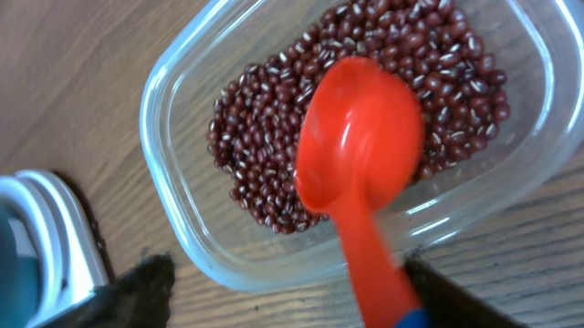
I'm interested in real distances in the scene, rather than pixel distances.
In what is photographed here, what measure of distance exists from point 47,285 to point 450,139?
0.33 m

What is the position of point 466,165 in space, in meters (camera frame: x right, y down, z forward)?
(0.089, 0.001, 0.148)

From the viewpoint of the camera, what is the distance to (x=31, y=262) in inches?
9.91

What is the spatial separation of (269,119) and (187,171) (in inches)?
3.94

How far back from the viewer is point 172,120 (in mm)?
235

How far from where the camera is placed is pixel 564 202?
0.434 ft

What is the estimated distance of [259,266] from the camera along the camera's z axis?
206mm

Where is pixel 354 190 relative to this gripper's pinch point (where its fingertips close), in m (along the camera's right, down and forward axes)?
(0.023, -0.025, 0.010)

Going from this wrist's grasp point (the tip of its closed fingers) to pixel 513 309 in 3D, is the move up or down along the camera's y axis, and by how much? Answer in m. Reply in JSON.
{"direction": "down", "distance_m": 0.037}

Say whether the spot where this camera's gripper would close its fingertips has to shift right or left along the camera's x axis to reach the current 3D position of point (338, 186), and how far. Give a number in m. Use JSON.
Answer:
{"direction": "right", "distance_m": 0.018}

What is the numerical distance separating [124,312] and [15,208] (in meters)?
0.29

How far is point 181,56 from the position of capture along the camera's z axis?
130mm

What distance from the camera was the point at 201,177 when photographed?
225 millimetres

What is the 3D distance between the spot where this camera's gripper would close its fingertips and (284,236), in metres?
0.10

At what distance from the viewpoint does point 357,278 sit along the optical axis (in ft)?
0.29

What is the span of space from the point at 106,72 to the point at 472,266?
318mm

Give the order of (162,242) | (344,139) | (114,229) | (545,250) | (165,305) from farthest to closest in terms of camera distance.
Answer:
(114,229), (162,242), (545,250), (344,139), (165,305)

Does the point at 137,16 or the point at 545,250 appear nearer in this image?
the point at 545,250

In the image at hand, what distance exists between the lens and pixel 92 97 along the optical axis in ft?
0.92

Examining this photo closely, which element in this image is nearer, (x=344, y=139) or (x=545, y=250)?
(x=344, y=139)

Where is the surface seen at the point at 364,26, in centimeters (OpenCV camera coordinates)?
(3.4, -6.2, 13.5)

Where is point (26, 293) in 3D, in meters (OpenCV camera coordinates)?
(-0.219, 0.109, 0.245)

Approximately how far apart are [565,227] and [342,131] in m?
0.11

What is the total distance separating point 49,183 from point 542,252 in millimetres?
378

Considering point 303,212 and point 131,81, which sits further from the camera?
point 131,81

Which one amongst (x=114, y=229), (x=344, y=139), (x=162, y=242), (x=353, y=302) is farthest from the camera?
(x=114, y=229)

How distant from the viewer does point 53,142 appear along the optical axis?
314mm
